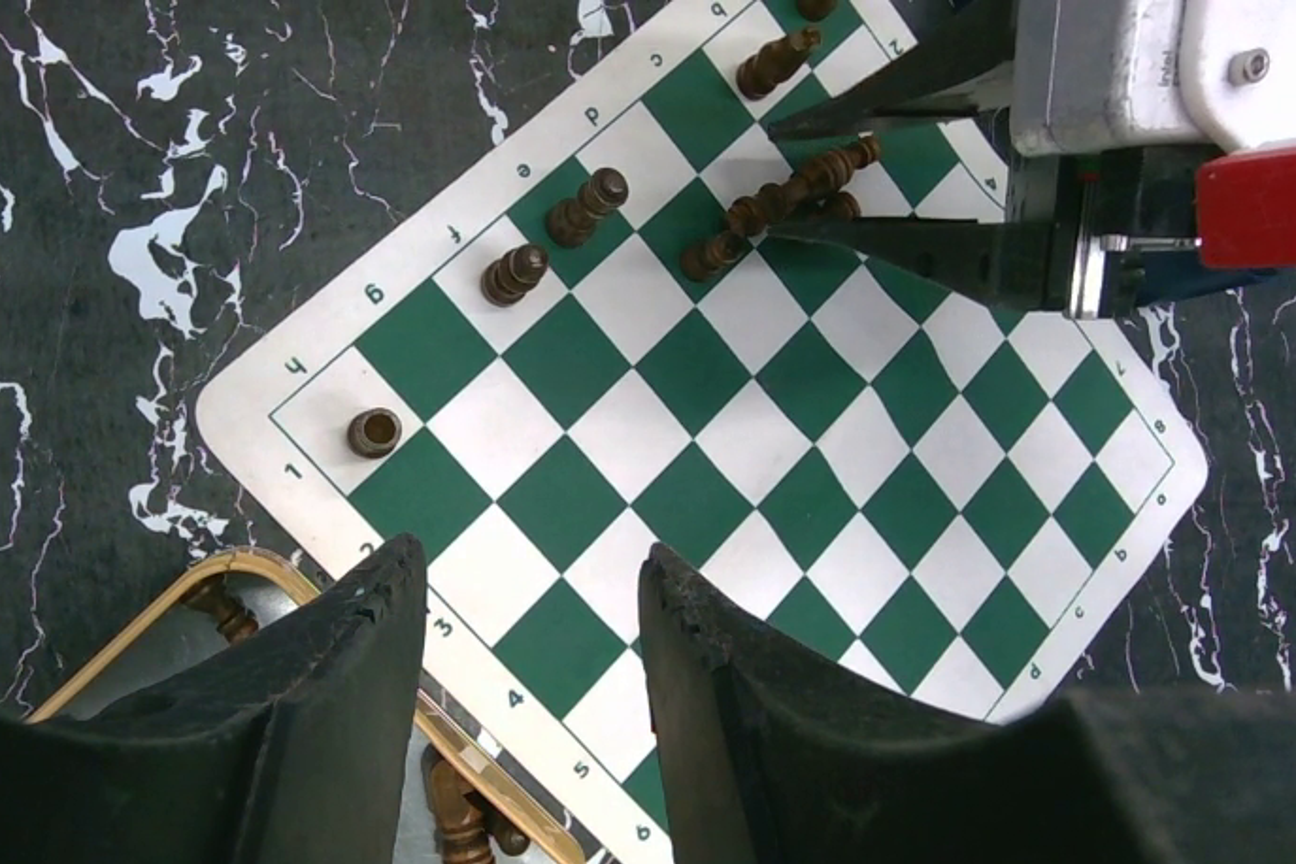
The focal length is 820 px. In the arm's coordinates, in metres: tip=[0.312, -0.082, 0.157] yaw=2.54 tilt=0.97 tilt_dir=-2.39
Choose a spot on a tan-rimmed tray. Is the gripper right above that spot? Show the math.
Tan-rimmed tray: pixel (191, 576)
Where the gripper would land: (409, 535)
Gap right in the image ≈ -0.066 m
Gap up in the image ≈ -0.009 m
Image right, in the arm's axes = (cos(yaw), sin(yaw)) = (cos(2.54), sin(2.54)) = (-0.824, 0.566)
Image up, in the arm's axes = (-sin(yaw), cos(yaw)) = (-0.566, -0.824)
Move = gap right · image right + gap up · image up = -0.066 · (-0.824, 0.566) + (-0.009) · (-0.566, -0.824) = (0.059, -0.030) m
Target = tip + move = (0.312, -0.082) + (0.059, -0.030) = (0.371, -0.112) m
Distance to move = √(0.059² + (-0.030)²) = 0.066 m
Lined up (within 0.02 m)? 0.066 ≥ 0.02, so no
